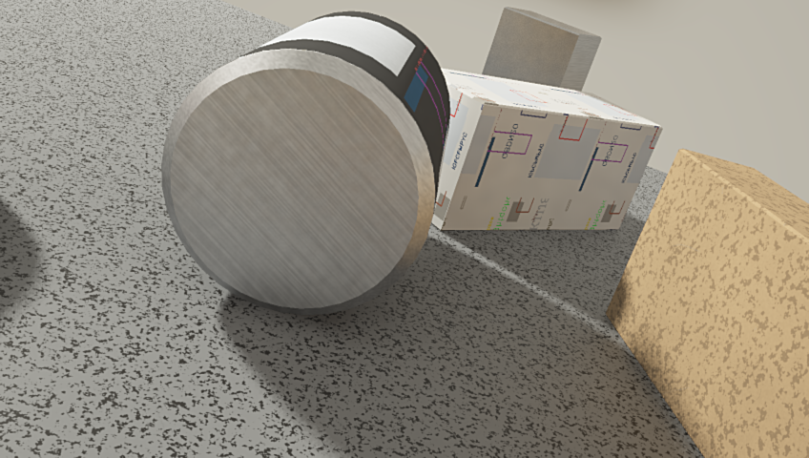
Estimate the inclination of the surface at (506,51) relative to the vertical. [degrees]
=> ~0 degrees
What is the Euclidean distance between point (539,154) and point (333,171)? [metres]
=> ~0.149 m
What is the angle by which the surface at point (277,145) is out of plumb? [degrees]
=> ~0 degrees
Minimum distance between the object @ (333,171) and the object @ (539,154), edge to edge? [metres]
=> ~0.007 m
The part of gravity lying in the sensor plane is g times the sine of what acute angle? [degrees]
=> ~69 degrees
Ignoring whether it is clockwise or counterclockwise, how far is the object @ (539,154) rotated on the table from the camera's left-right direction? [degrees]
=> ~35 degrees
